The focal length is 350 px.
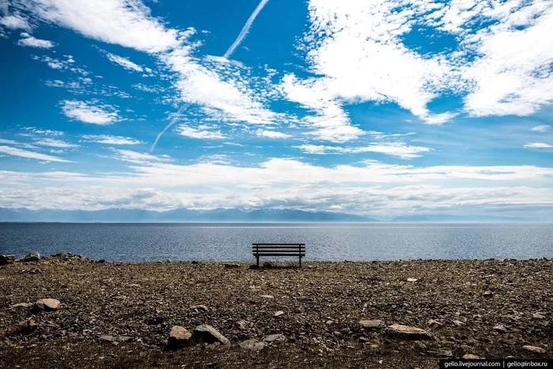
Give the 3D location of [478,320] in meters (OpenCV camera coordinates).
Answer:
(6.72, 4.52, 11.61)

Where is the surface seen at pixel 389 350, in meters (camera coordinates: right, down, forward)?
(3.07, 4.53, 9.52)

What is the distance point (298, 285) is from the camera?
1770 cm

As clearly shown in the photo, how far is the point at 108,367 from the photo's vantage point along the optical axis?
8906mm

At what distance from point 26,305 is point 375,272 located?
738 inches

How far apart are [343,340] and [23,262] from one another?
94.8 ft

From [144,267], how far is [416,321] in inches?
853

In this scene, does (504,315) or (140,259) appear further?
(140,259)

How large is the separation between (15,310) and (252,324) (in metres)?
9.64

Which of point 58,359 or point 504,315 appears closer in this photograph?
point 58,359

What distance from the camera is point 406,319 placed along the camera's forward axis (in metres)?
11.8

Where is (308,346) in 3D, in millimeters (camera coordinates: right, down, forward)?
(912, 4618, 9945)

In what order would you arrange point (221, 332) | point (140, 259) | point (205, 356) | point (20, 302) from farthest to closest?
point (140, 259), point (20, 302), point (221, 332), point (205, 356)

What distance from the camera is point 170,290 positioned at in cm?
1697

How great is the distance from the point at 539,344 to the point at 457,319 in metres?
2.34

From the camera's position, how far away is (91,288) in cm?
1777

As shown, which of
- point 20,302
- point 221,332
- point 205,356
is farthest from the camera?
point 20,302

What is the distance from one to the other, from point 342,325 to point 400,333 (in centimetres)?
182

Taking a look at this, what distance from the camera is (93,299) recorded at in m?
15.1

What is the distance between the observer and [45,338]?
10898 mm

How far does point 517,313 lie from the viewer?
12.2m

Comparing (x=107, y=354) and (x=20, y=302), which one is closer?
(x=107, y=354)

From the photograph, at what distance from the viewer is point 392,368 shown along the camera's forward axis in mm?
8453
